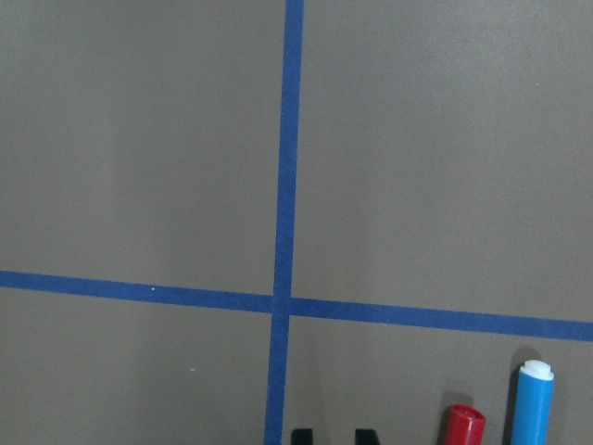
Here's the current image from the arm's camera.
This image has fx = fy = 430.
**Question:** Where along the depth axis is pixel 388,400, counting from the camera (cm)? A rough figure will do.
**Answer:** That's 23 cm.

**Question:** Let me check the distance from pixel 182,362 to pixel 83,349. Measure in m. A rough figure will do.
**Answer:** 0.06 m

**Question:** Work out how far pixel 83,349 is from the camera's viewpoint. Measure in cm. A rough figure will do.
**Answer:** 25 cm from the camera.

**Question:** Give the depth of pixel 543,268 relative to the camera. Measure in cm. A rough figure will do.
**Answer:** Depth: 22 cm.

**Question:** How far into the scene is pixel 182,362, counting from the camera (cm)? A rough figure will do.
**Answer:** 25 cm from the camera.

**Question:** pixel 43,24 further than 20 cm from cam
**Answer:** Yep

